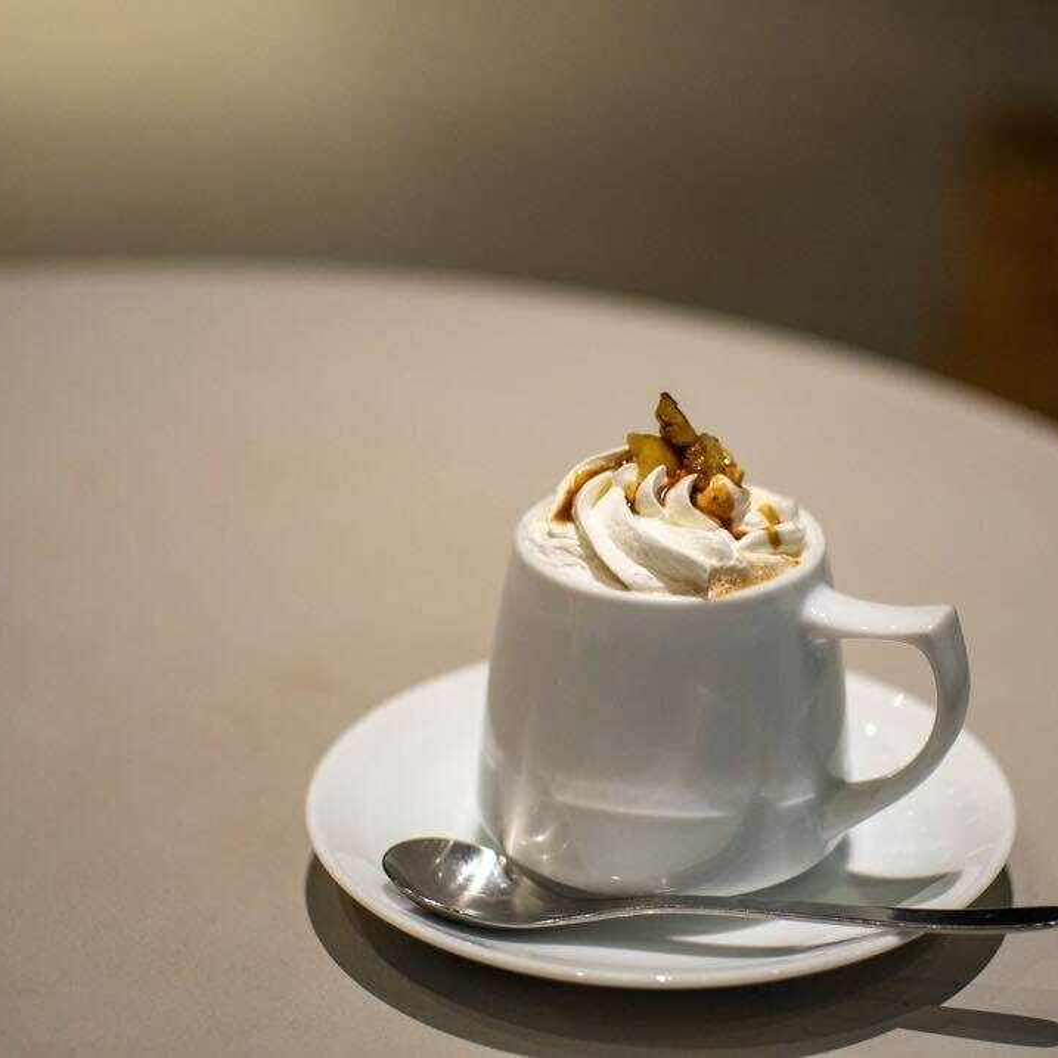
[request] Let me check the distance from the white saucer at (657,952) to the whipped cream swirl at (670,530). In inches, please. Return JSON.
[reply] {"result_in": 3.4}
[request] What's the camera depth reading for the whipped cream swirl in inches? Return JSON.
[reply] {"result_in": 21.3}
[request] Say the depth of the white ceramic mug. In inches, please. Return JSON.
[reply] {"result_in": 21.1}
